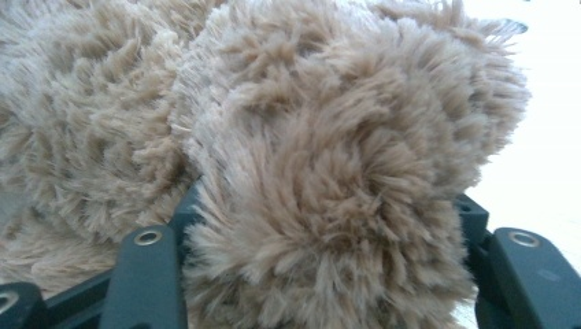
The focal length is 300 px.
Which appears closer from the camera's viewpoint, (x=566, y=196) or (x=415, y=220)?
(x=415, y=220)

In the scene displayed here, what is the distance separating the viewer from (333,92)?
0.069 m

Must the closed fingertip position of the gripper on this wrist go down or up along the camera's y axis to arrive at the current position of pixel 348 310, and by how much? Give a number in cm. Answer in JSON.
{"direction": "down", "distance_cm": 2.6}

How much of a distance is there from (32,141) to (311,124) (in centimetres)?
11.5

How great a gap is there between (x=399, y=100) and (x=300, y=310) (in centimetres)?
5.3

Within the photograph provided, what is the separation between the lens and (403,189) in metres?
0.066

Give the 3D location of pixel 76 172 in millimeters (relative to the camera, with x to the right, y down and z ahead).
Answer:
(-80, 3, 111)

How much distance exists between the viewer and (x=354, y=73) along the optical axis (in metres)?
0.069

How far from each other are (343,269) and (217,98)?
0.053m

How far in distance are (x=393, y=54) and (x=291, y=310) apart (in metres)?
0.064

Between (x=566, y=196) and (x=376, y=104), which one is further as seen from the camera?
(x=566, y=196)

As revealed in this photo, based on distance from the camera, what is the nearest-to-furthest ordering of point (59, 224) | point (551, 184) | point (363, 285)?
point (363, 285) < point (59, 224) < point (551, 184)

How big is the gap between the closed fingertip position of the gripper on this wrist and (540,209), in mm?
137

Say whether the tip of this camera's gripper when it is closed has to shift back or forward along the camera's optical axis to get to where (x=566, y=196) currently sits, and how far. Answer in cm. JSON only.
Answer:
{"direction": "forward", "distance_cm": 5.1}

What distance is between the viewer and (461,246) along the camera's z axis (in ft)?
0.230

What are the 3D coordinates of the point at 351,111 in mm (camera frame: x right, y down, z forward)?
(14, -12, 68)

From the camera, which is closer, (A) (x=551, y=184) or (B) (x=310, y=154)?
(B) (x=310, y=154)

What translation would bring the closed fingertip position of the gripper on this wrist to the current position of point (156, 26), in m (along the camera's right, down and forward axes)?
(-0.062, -0.061, 0.005)

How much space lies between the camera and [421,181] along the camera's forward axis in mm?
66

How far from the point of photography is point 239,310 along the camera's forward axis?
0.074 meters

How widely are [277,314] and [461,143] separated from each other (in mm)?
59

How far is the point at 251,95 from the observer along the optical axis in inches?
2.87

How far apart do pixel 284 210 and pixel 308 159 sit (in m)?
0.013

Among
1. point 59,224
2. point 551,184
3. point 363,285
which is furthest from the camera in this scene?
point 551,184

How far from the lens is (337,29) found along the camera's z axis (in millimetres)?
73

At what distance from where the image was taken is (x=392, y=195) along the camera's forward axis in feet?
0.219

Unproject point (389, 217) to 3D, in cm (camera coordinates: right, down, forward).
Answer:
(2.2, 1.2, 6.7)
